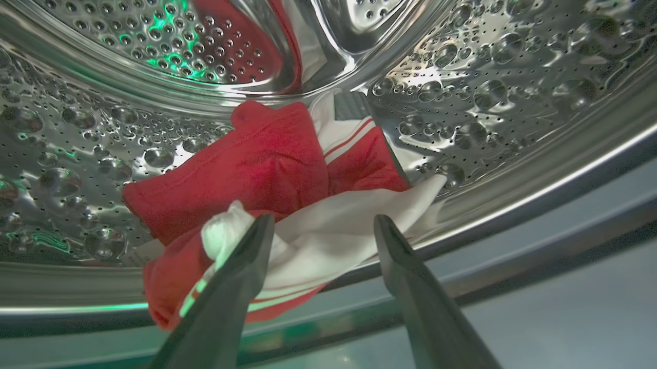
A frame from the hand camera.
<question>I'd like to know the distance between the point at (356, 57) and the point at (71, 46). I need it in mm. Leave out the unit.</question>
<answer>279</answer>
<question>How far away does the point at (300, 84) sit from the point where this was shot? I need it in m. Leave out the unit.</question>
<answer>0.31</answer>
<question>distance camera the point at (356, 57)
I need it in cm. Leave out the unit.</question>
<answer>29</answer>
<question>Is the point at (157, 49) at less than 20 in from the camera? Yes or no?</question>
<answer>Yes</answer>
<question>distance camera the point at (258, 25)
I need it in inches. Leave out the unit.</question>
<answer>10</answer>
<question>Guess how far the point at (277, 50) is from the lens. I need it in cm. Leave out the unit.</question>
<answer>29</answer>
